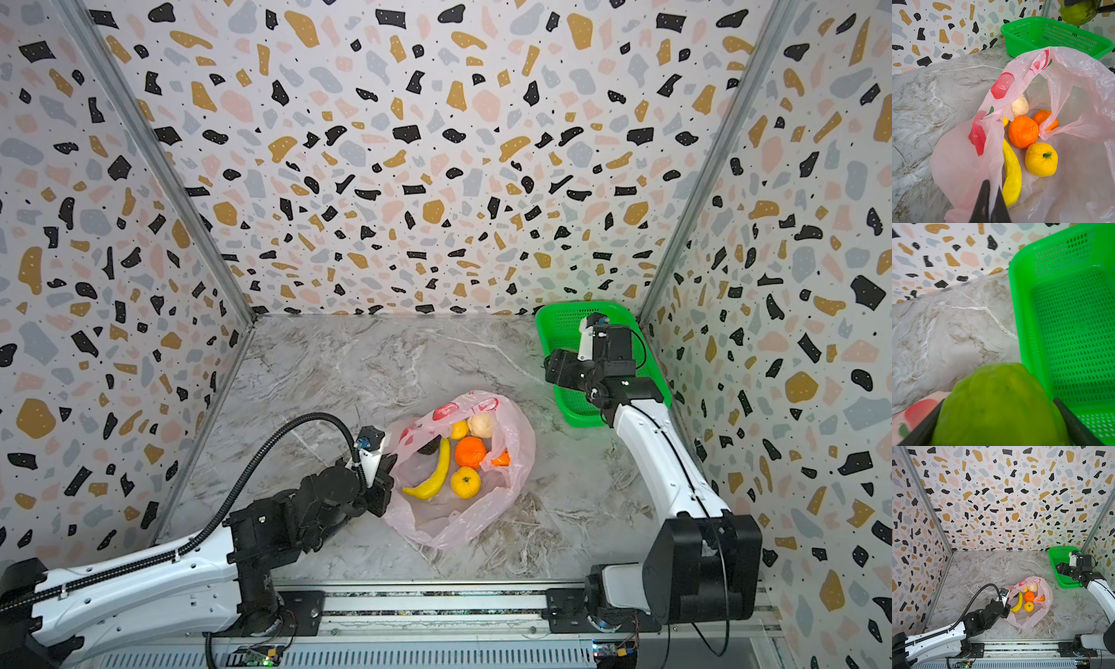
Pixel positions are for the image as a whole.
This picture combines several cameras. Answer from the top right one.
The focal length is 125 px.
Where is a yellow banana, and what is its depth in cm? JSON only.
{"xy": [1012, 174], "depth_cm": 24.0}
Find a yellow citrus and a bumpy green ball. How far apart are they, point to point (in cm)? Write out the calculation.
Yellow citrus: at (1041, 159), depth ≈ 23.9 cm
Bumpy green ball: at (1078, 13), depth ≈ 25.7 cm
Difference in the image plane ≈ 28.7 cm
Depth difference = 25.7 - 23.9 = 1.8 cm
Distance = √(difference in the image plane² + depth difference²) = √(28.7² + 1.8²) = 28.8 cm
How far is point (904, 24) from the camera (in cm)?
44.0
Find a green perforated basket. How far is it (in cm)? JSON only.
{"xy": [1061, 32], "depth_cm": 54.6}
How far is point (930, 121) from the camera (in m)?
0.36
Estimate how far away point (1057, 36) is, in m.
0.56
